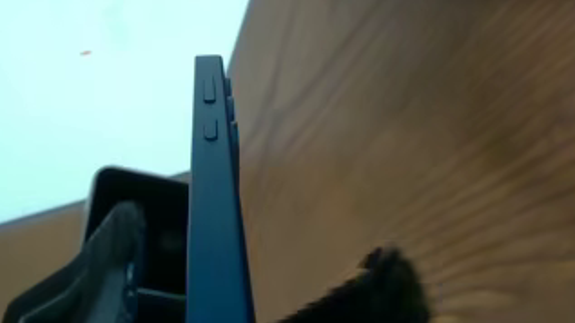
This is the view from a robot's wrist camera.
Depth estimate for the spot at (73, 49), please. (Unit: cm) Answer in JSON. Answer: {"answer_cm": 54.5}
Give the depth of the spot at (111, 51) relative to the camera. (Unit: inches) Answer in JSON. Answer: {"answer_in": 22.5}
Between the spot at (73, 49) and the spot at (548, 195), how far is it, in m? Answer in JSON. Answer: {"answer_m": 0.421}
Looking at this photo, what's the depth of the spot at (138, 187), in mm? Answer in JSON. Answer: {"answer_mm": 194}
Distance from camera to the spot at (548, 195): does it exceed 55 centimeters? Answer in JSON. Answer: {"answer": false}
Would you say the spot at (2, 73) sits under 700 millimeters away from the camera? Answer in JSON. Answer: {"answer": true}
